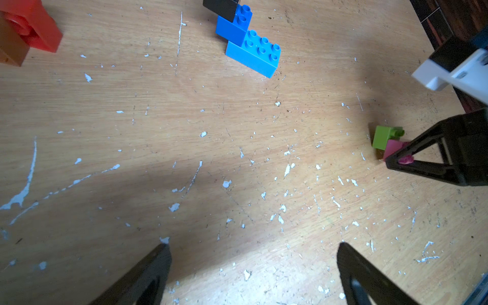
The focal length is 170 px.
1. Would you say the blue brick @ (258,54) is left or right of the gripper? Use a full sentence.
In this image, the blue brick @ (258,54) sits on the gripper's right.
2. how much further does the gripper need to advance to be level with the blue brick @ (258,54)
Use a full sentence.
Counting only the direction the gripper points, the blue brick @ (258,54) is ahead of the jaw tips by 16.9 cm.
